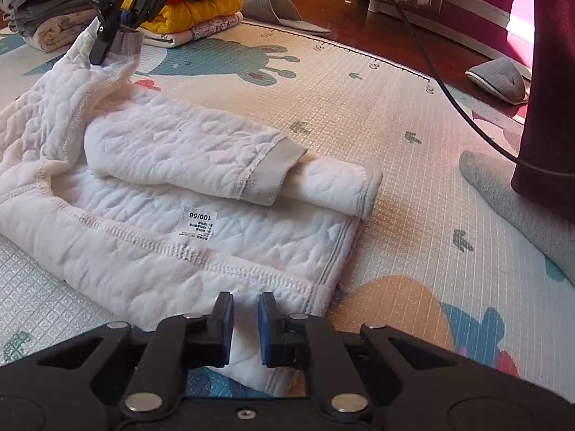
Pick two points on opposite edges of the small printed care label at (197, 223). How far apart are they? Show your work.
Real size ≈ 2.3 cm
Opposite edges: (180, 219), (213, 227)
Size in pixels = √((213 − 180)² + (227 − 219)²) = 34 px
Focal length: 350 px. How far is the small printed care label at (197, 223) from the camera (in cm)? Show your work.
Distance from the camera = focal length × real size ÷ size in pixels = 350 × 2.3 ÷ 34 = 23.7 cm
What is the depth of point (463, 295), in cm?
21.8
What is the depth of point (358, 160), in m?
0.319
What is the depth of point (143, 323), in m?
0.179
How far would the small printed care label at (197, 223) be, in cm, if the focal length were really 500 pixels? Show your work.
Distance from the camera = focal length × real size ÷ size in pixels = 500 × 2.3 ÷ 34 = 33.8 cm
